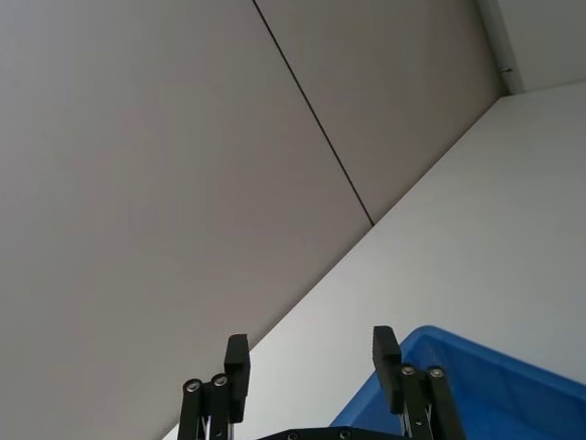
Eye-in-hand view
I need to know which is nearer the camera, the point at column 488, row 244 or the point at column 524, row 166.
The point at column 488, row 244.
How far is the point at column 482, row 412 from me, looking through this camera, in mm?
About 311 millimetres.
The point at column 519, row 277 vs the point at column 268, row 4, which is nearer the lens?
The point at column 519, row 277.
